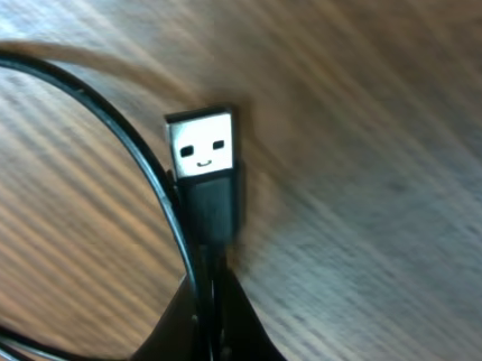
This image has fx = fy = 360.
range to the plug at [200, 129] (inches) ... 2.7
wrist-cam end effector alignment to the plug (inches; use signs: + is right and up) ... -0.1, +1.9
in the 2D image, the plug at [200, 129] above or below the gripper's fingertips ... above
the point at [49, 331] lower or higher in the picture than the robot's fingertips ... lower
